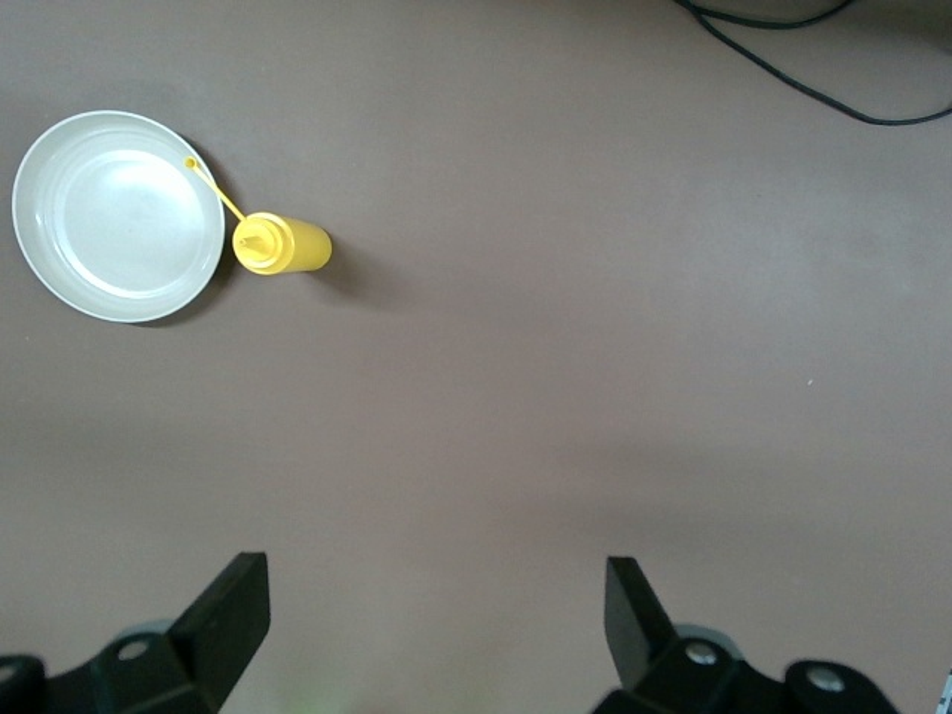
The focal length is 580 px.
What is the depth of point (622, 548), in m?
0.64
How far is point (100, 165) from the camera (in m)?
0.56
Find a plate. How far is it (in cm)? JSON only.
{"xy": [121, 226], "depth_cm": 56.8}
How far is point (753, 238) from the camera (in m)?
0.60
